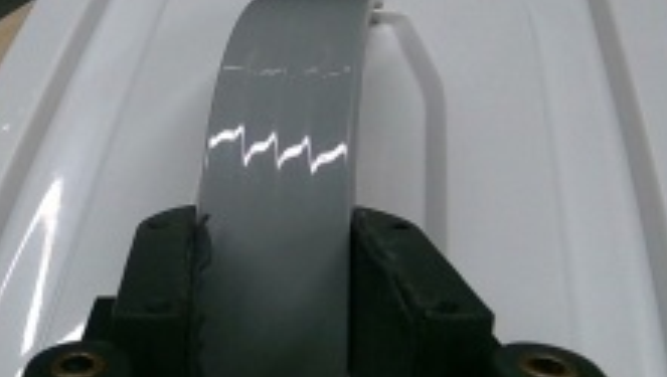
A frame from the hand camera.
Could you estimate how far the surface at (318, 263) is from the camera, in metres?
0.10 metres
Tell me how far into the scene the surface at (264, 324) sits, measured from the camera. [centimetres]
10 centimetres
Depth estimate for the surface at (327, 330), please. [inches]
4 inches
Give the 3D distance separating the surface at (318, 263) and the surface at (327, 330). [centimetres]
1 centimetre
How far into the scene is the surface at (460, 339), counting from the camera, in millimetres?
76 millimetres
